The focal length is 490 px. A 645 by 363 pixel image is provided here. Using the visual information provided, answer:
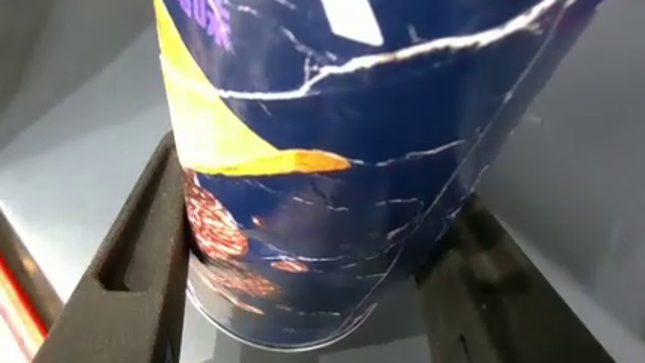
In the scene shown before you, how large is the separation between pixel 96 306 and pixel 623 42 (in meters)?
0.271

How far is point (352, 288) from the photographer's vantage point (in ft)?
0.316

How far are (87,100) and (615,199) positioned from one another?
0.712ft

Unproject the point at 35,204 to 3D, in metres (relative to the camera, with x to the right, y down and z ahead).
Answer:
(-0.105, 0.008, 0.169)

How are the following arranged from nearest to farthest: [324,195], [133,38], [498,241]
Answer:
1. [324,195]
2. [498,241]
3. [133,38]

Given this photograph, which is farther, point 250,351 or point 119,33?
point 119,33

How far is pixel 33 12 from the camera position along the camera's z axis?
213 millimetres

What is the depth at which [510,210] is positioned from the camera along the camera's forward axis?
0.655ft

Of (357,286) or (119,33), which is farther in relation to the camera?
(119,33)

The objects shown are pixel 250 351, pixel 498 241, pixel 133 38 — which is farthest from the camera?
pixel 133 38

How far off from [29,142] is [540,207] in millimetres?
201

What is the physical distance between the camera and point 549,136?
0.722 feet

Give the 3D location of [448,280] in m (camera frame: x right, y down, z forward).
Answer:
(0.023, 0.018, 0.097)

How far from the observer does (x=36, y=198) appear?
17.0 cm

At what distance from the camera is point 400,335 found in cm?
16.9

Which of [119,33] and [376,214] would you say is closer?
[376,214]

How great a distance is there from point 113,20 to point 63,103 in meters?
0.052

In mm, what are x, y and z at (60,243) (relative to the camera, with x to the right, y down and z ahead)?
(-92, 22, 164)

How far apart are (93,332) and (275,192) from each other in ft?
0.113

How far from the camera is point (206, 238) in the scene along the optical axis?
0.295 ft

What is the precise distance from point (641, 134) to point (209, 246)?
0.211m

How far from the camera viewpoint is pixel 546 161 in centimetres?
21.3

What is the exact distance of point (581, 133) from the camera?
223mm
